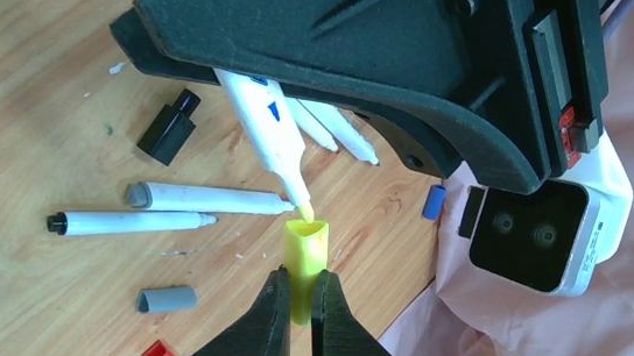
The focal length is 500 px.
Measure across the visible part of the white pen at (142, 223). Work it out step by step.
True span ≈ 8.0 cm
Endpoints: (47, 223), (212, 223)
Span in pixels = 212 - 47 = 165 px
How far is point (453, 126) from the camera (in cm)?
13.8
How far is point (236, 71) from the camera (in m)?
0.11
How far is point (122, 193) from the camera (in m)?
0.23
